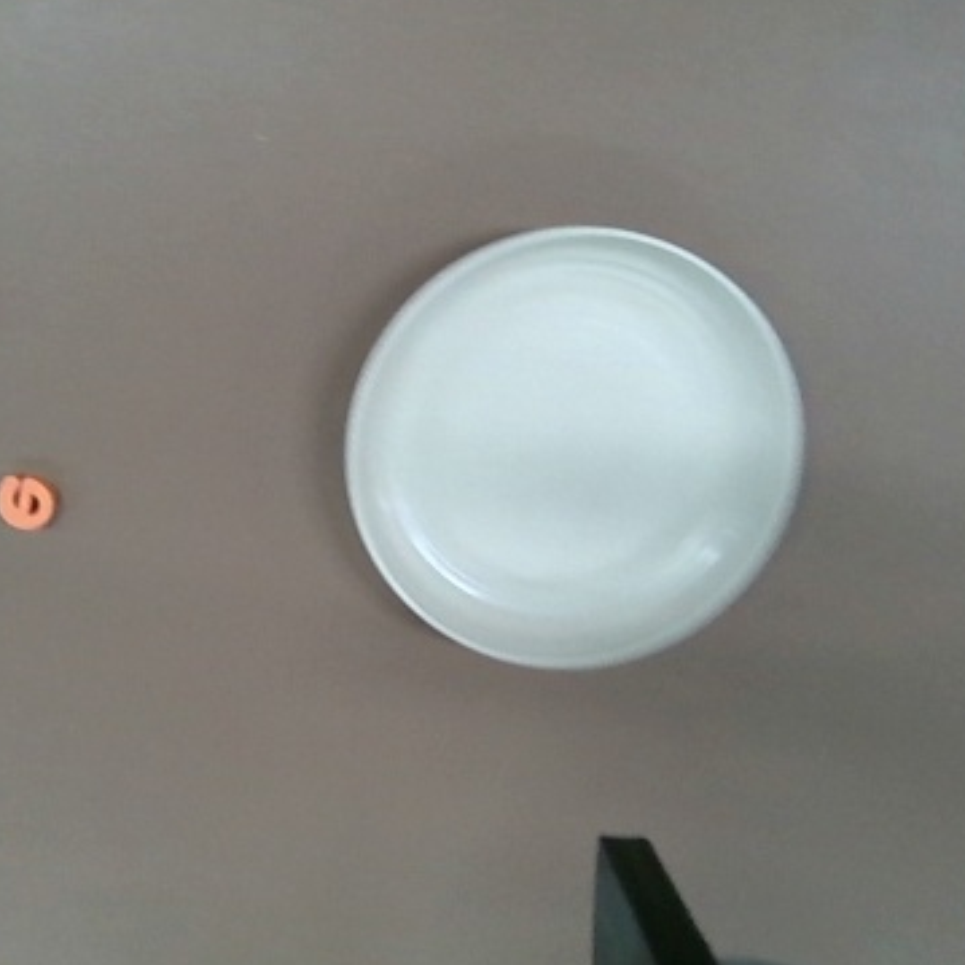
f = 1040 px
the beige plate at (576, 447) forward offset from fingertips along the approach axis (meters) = 0.319
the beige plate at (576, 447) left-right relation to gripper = right
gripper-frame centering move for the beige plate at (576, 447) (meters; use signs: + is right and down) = (0.110, -0.038)
